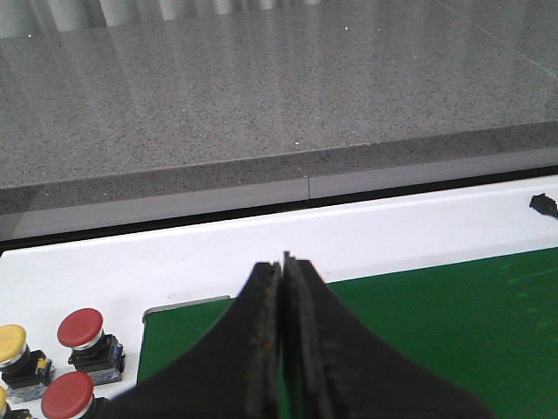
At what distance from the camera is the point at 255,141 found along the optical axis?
546mm

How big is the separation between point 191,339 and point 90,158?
299mm

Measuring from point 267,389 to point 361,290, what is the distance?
13.05 inches

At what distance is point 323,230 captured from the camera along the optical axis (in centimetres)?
54.6

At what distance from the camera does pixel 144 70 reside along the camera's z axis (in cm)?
76.8

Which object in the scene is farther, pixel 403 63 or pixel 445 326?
pixel 403 63

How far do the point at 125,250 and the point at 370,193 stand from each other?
0.332 meters

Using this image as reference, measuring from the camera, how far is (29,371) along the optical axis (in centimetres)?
38.1

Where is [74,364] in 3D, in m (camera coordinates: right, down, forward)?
(-0.183, 0.155, 0.384)

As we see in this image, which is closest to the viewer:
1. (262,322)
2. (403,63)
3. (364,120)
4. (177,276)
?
(262,322)

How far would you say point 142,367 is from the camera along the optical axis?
1.129 ft

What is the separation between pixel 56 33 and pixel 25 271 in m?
0.673

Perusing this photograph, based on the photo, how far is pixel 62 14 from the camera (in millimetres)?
987

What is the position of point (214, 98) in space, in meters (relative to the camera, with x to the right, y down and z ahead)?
(-0.099, -0.141, 0.655)

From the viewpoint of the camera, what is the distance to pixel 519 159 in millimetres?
578

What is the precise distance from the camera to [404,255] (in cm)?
50.1

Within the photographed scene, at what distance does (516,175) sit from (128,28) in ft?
2.765

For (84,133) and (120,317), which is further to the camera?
(84,133)

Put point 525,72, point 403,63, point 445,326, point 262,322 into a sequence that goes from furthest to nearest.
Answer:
point 403,63
point 525,72
point 445,326
point 262,322

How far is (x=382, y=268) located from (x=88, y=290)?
339 mm

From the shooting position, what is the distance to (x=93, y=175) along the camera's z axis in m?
0.516

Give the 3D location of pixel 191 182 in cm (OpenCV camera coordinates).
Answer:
(-11.0, -1.0, 53.1)

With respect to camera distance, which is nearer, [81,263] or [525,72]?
[81,263]
